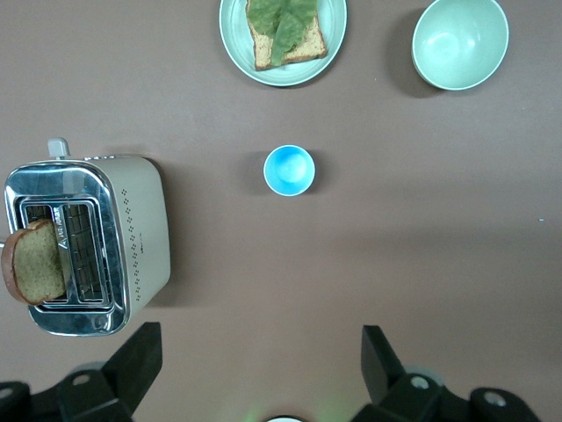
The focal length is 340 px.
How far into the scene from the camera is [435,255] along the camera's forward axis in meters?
0.61

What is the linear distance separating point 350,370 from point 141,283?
1.409 ft

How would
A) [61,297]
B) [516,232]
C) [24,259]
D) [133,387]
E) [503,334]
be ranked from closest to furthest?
[133,387], [24,259], [61,297], [516,232], [503,334]

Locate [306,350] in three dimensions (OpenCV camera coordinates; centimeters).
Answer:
(4.3, 26.5, 66.3)

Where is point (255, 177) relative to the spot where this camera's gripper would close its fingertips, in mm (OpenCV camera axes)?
(-40, -129, 438)

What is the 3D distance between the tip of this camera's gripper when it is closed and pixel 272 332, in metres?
0.52

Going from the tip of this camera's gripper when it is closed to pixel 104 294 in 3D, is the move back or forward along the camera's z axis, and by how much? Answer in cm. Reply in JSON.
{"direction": "forward", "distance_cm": 31.0}

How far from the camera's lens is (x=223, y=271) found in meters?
0.64

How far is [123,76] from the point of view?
1.903 ft

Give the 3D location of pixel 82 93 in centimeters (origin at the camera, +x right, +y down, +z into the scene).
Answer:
(-35.3, -21.2, 59.0)

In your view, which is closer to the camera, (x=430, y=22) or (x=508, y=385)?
(x=430, y=22)

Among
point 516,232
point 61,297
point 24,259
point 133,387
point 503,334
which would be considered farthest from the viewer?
point 503,334

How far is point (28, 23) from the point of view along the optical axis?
0.57m

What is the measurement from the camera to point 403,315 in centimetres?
63.6

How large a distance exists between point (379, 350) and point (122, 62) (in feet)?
2.06

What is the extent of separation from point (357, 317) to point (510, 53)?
514 mm

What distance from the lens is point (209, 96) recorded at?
22.80 inches

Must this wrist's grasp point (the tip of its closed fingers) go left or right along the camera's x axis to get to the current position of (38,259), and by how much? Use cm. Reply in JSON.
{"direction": "left", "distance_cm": 30.4}

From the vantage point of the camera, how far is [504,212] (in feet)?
1.93

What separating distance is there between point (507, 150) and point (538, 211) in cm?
12.1

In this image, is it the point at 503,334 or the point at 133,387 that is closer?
the point at 133,387

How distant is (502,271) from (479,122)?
10.54 inches

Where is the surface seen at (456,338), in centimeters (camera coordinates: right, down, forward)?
(32.6, 23.5, 63.9)

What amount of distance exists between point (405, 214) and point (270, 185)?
0.25 meters

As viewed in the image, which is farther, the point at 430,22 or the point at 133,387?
the point at 430,22

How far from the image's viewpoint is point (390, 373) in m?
0.11

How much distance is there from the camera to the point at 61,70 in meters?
0.58
